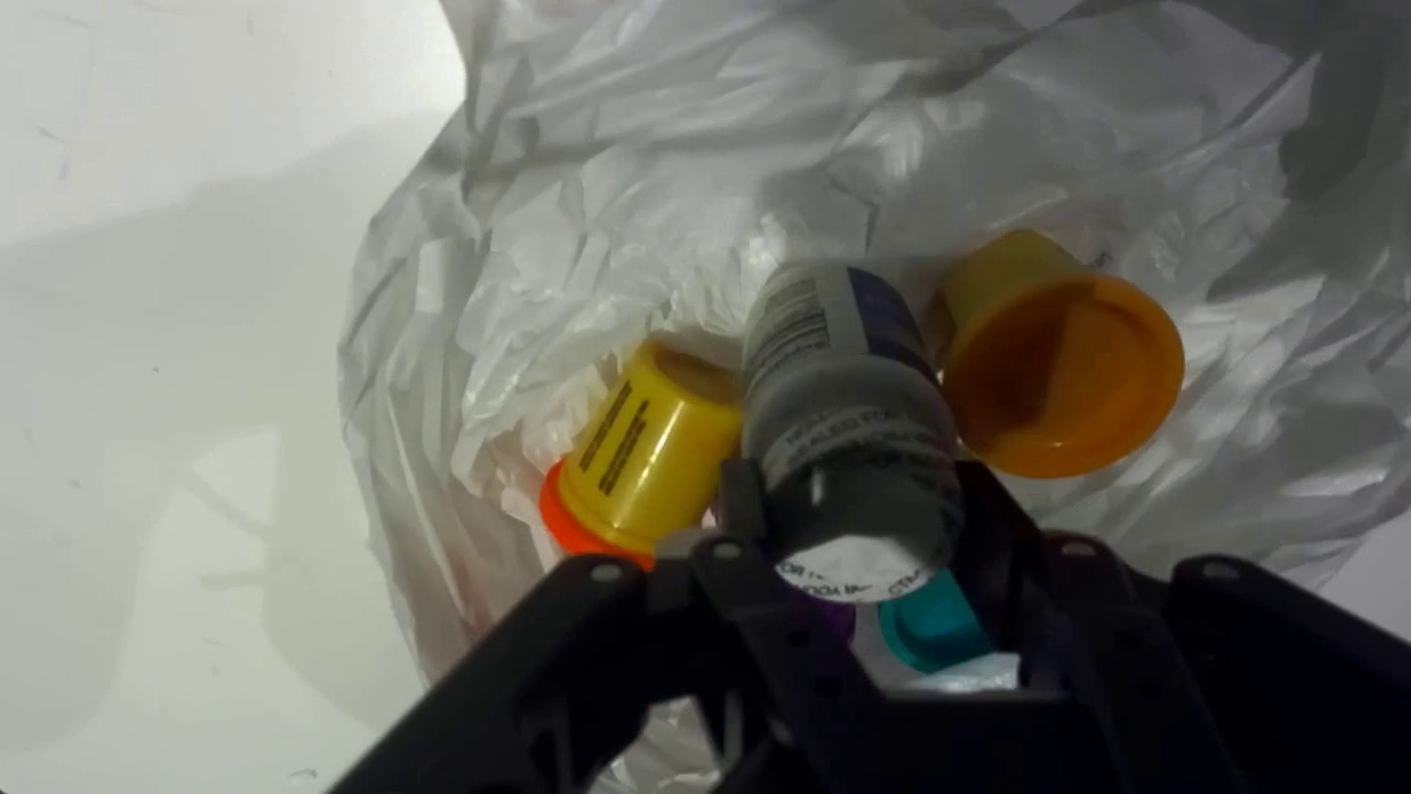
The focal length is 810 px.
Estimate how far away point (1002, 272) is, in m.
0.194
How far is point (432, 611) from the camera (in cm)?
22.6
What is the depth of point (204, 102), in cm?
21.1
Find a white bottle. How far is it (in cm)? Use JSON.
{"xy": [850, 431], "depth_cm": 15.4}
